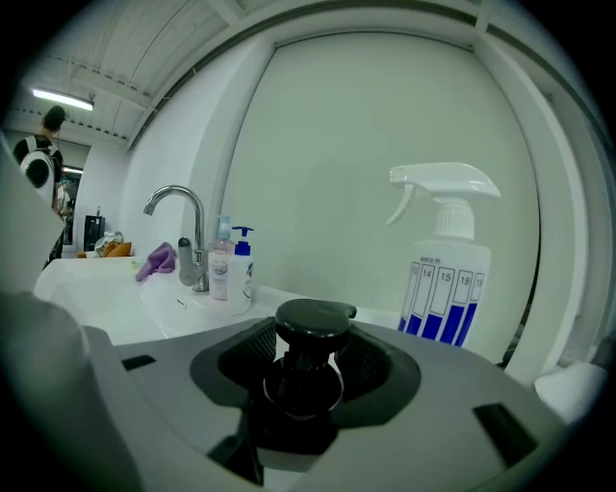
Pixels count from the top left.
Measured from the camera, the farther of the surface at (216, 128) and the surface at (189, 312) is the surface at (216, 128).
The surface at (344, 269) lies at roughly 18.0 inches from the camera.
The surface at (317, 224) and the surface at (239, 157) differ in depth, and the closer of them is the surface at (317, 224).
